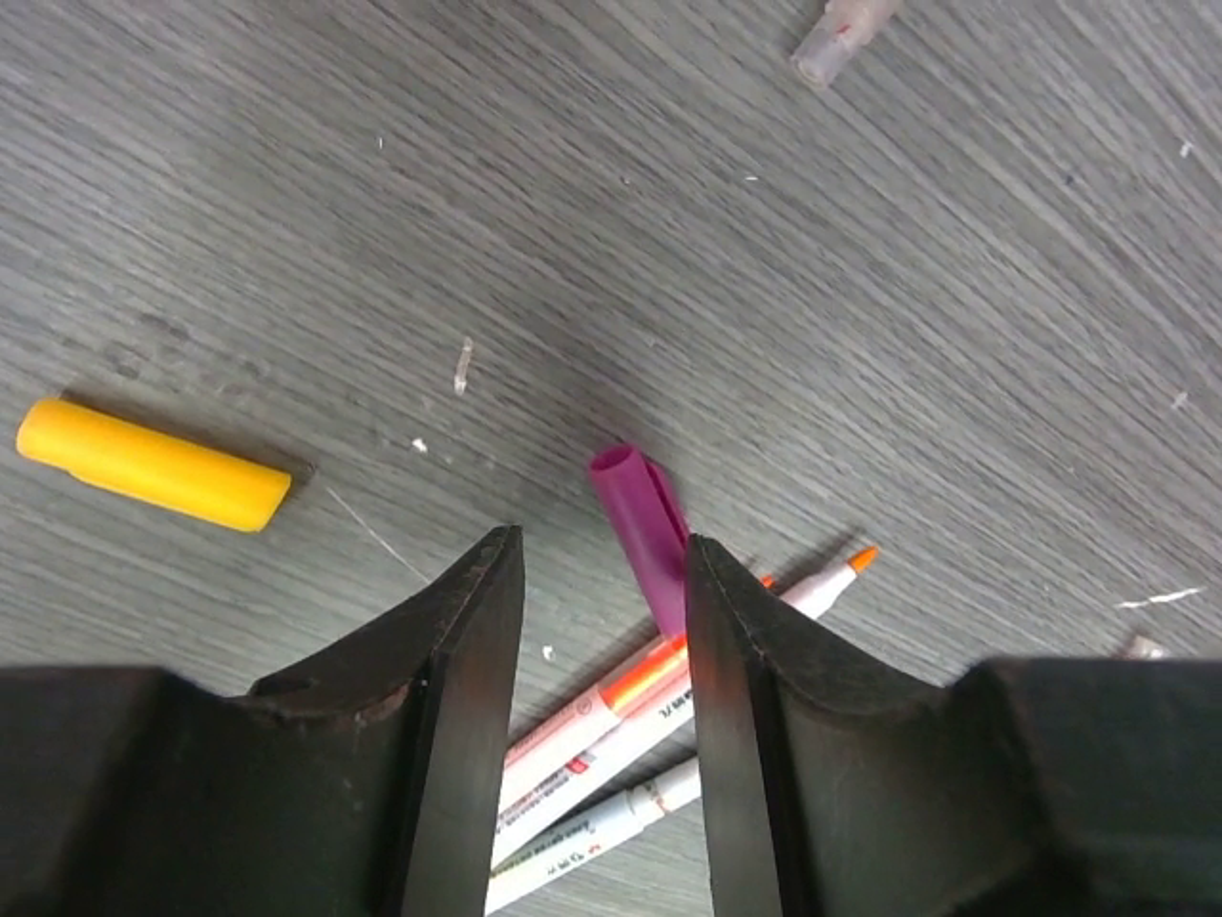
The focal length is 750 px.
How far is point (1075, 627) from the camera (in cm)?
19.1
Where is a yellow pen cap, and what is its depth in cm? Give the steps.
Position in the image: (128, 459)
Edge pixels: (140, 498), (161, 435)
Size in pixels = √((161 − 140)² + (498 − 435)²) = 66 px
Physical size ≈ 1.2 cm
Depth = focal length × physical size ÷ size in pixels = 750 × 1.2 ÷ 66 = 13.6 cm
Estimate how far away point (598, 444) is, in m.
0.150
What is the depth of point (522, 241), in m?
0.133
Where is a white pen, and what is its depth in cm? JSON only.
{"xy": [617, 820], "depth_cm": 17.9}
